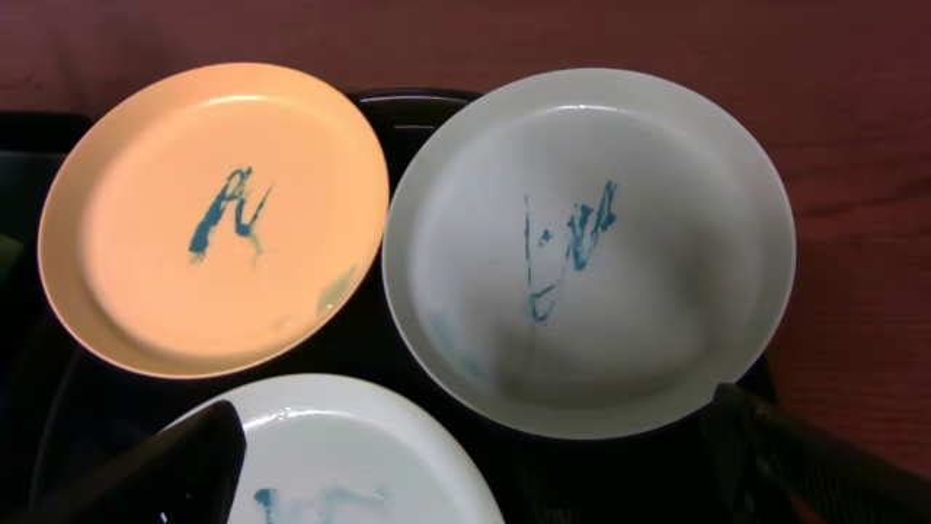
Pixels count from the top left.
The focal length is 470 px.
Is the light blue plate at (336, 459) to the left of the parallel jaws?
Yes.

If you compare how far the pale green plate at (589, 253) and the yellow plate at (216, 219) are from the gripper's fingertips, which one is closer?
pale green plate

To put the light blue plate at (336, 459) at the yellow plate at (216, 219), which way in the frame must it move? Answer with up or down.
up

